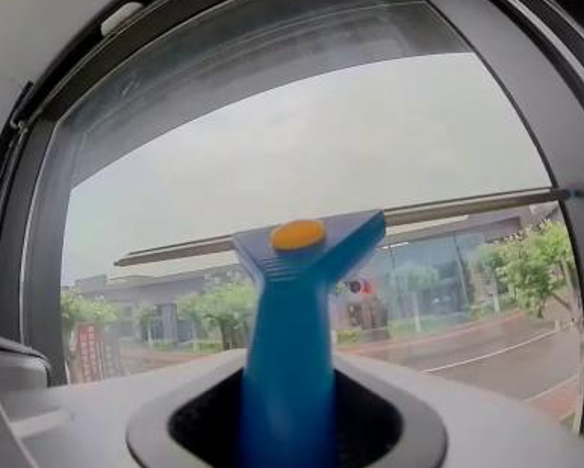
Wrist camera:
Query: Which is the closer of the two, pixel (241,373) or pixel (100,93)?
Result: Pixel (241,373).
Query: What distance separates pixel (264,421) from the camera?
Result: 61 millimeters.
Query: distance pixel (264,421) and pixel (100,93)
Result: 586 millimeters.
Query: Which is closest to the camera between pixel (130,59) and pixel (165,374)?
Result: Pixel (165,374).
Query: Range to pixel (338,438)?
Result: 63 millimeters.
